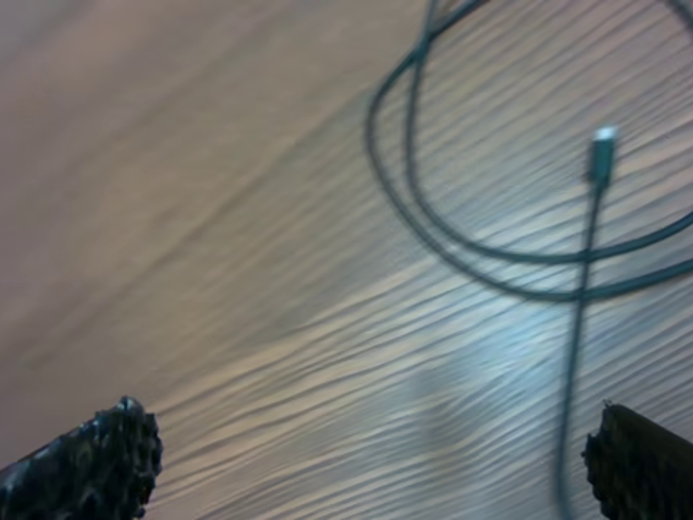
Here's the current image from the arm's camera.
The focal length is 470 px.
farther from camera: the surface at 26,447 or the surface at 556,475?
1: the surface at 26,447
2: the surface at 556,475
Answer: 1: the surface at 26,447
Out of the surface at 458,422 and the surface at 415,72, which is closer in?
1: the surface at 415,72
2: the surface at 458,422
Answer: 2: the surface at 458,422
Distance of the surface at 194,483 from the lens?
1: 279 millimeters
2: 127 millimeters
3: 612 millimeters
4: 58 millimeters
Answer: 1: 279 millimeters
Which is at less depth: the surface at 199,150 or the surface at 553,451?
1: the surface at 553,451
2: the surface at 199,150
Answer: 1: the surface at 553,451
